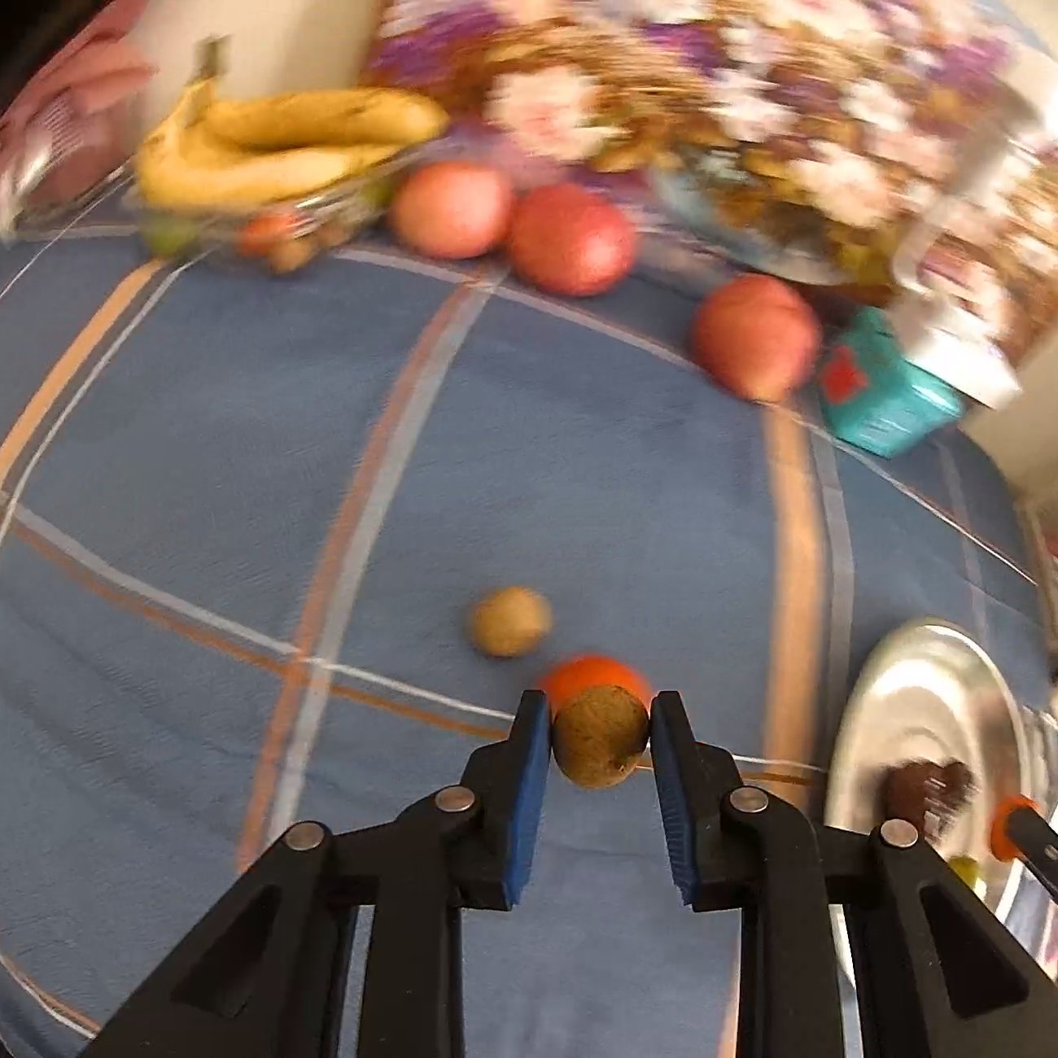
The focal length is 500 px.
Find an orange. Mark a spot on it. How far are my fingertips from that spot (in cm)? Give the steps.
Where the fingertips would meet: pixel (592, 701), depth ≈ 13.1 cm
Orange: pixel (583, 666), depth ≈ 16.1 cm
Ahead = object depth - fingertip depth = 16.1 - 13.1 = 3.0 cm
Right of the fingertips ≈ -0.3 cm
Down from the fingertips ≈ -0.4 cm
Distance = √(ahead² + right² + down²) = √(3.0² + (-0.3)² + (-0.4)²) = 3.0 cm
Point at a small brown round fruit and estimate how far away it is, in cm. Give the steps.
Pixel: (506, 626)
Edge pixels: (503, 588), (517, 656)
Apparent size = √((517 - 503)² + (656 - 588)²) = 69 px
Actual size ≈ 2.4 cm
Depth = focal length · actual size / apparent size = 500 · 2.4 / 69 = 17.4 cm
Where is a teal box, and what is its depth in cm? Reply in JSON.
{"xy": [881, 405], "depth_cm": 28.3}
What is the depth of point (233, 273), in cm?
19.4
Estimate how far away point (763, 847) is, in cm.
6.6
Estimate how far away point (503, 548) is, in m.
0.195
